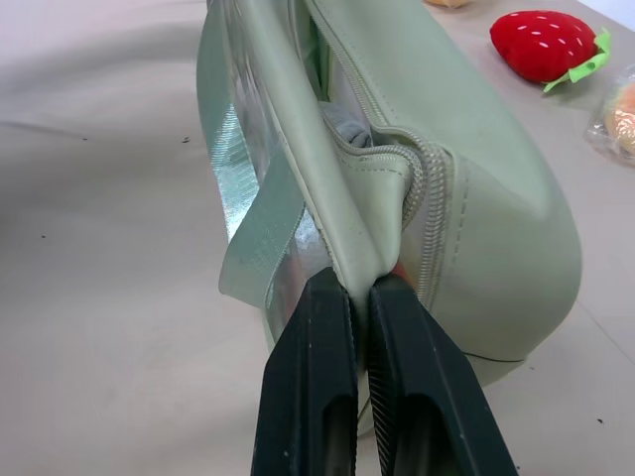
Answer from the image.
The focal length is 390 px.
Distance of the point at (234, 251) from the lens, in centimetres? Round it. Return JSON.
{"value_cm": 14}
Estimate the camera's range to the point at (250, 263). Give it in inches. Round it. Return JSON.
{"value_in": 5}
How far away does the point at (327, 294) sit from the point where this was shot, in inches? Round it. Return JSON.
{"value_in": 3}
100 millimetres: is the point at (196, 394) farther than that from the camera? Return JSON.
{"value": true}
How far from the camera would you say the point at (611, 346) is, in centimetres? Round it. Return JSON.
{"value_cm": 23}
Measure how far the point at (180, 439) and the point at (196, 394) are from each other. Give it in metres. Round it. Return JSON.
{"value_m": 0.02}
